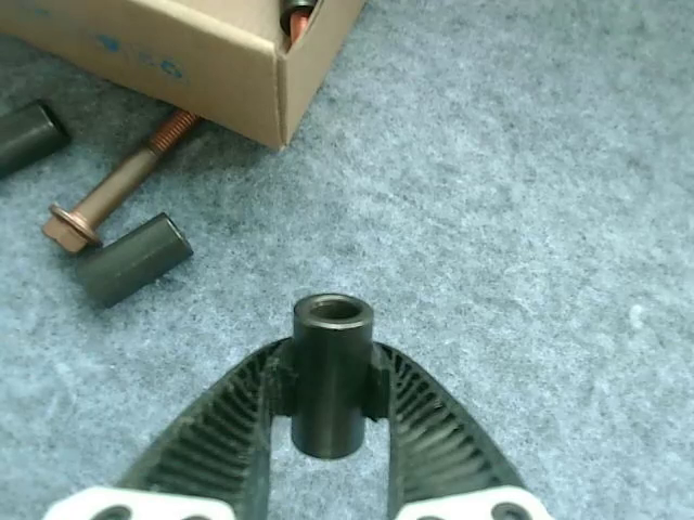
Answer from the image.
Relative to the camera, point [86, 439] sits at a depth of 16 centimeters.
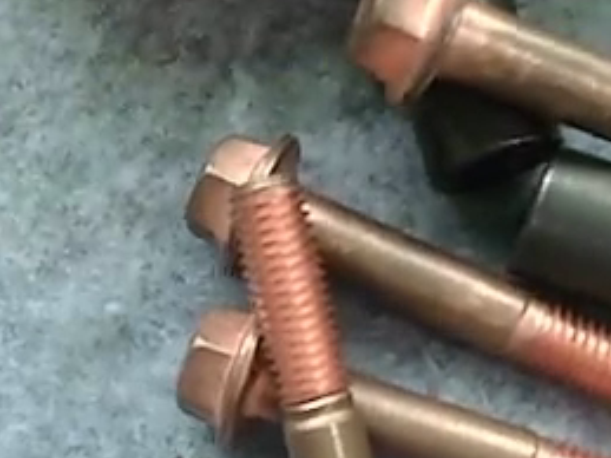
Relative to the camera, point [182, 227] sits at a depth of 15 centimeters.
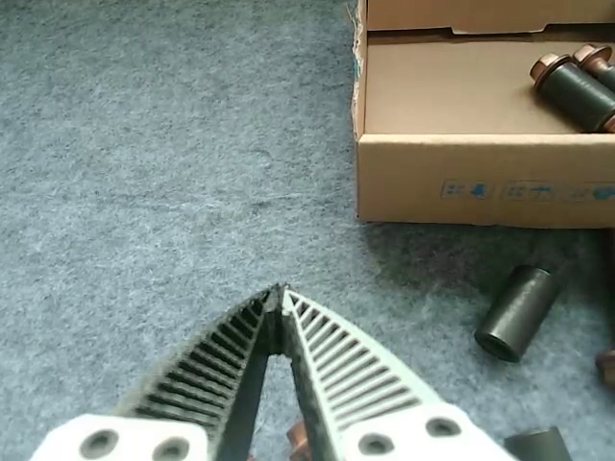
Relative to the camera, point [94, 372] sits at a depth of 18 centimeters.
